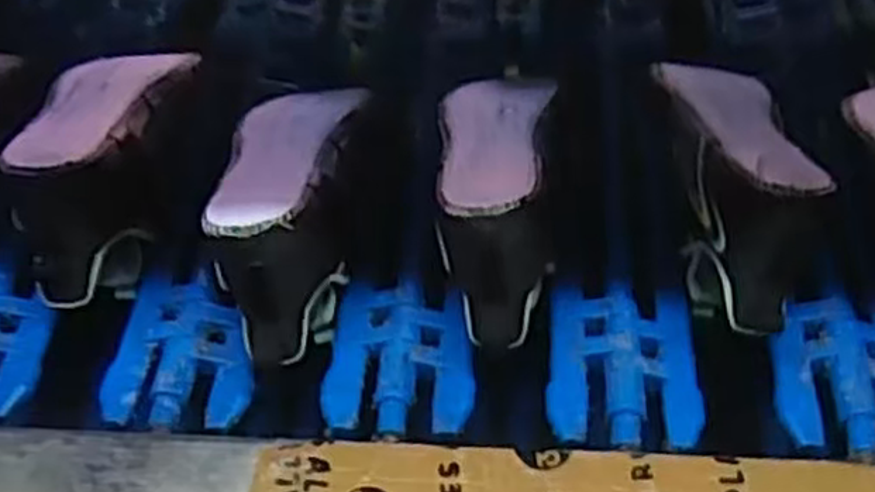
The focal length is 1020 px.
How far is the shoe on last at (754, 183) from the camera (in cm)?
66.1
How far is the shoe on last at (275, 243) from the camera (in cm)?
65.9
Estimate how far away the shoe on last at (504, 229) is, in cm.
65.9
